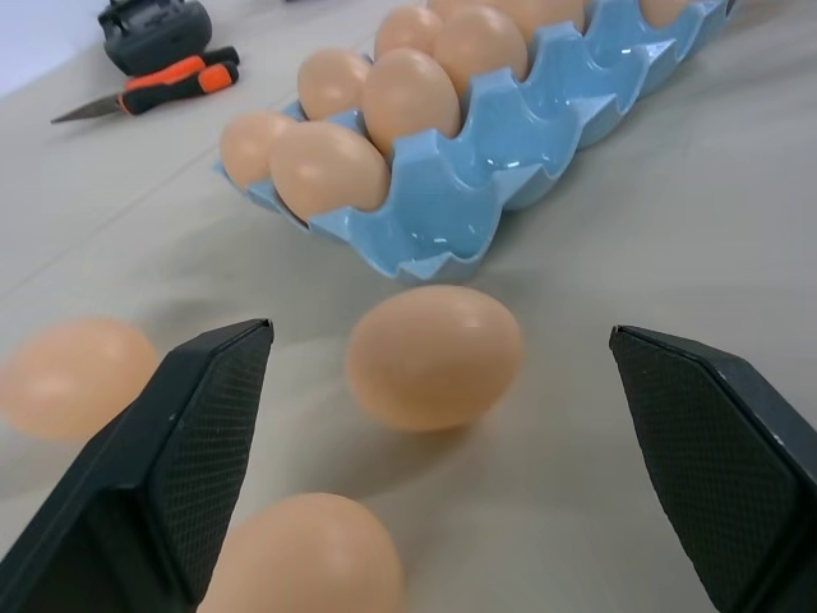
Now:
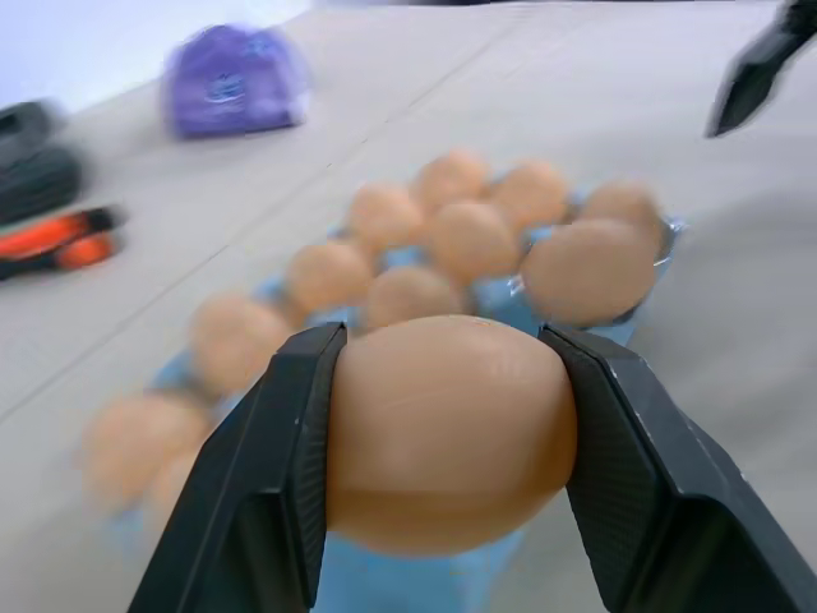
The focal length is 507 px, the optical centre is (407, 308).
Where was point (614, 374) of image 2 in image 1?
on the gripper
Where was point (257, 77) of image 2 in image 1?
out of view
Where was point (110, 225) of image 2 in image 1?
[238, 56]
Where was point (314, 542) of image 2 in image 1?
on the gripper
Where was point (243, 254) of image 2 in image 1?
hidden
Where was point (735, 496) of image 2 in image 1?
on the gripper
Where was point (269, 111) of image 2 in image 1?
out of view
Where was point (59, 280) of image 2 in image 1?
[201, 105]
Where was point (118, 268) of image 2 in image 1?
[246, 93]
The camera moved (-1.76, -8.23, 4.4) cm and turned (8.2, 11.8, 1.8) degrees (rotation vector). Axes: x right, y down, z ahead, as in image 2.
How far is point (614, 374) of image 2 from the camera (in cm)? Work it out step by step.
In image 1: it moves with the camera, so can't triangulate
Depth by eye: about 7.4 cm
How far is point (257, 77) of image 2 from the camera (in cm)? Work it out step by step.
In image 1: out of view, so can't triangulate
Depth by eye: about 45.4 cm
